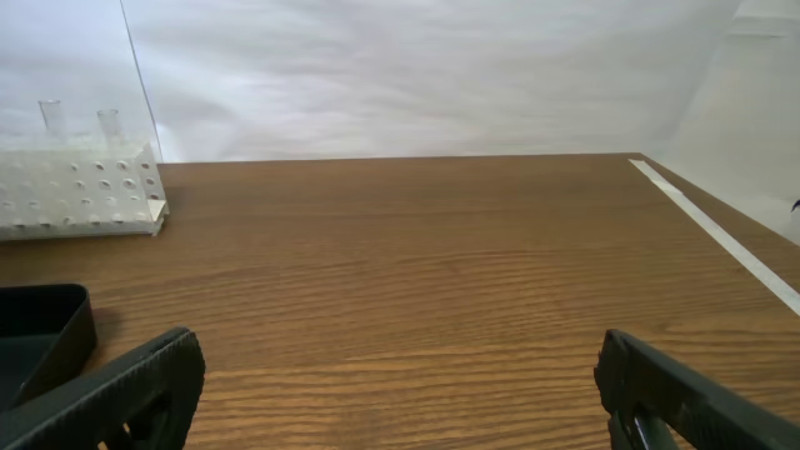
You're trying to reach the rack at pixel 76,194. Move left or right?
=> left
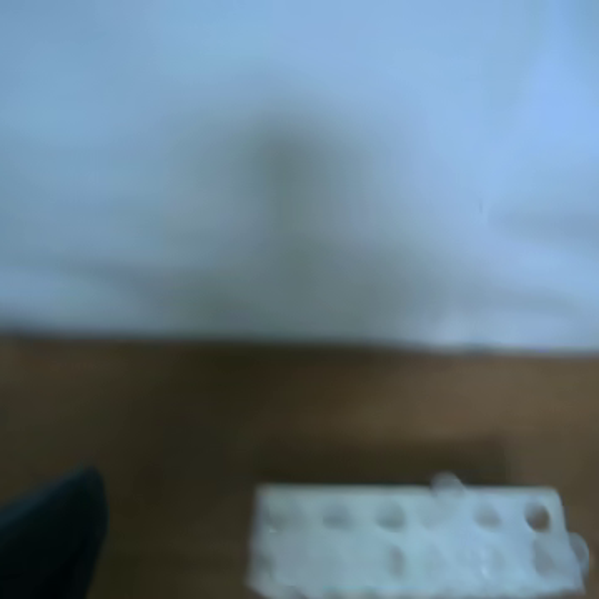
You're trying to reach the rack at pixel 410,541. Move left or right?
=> right
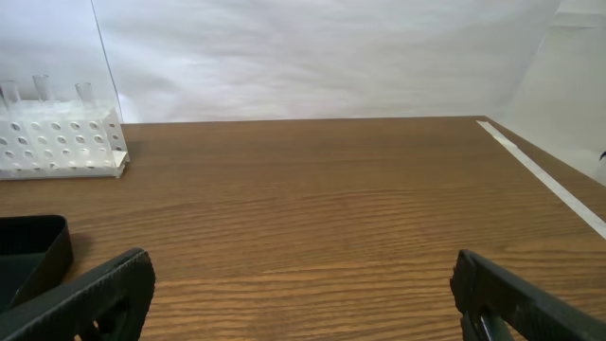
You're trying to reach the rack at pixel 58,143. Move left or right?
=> left
